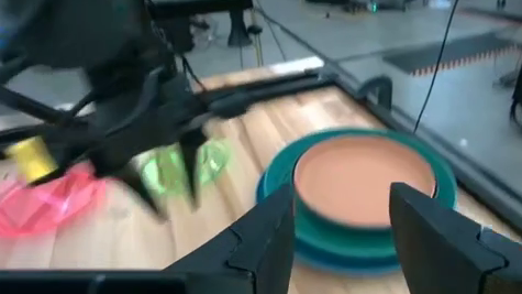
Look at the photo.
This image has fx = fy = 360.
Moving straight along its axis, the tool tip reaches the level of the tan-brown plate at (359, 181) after 0.350 meters.
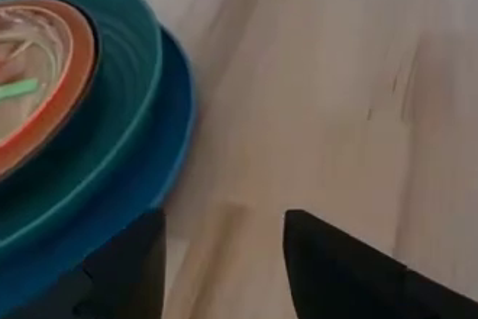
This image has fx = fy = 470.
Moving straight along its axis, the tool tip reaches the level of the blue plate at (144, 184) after 0.125 meters.
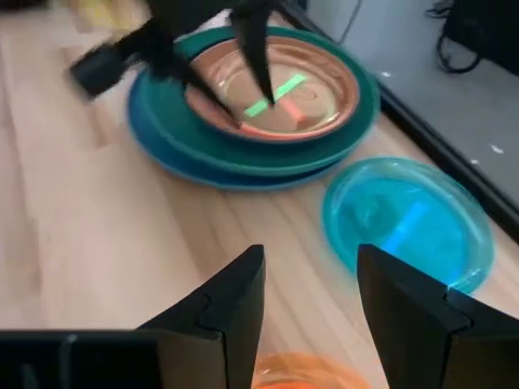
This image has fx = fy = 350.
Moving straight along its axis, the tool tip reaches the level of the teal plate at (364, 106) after 0.298 meters.
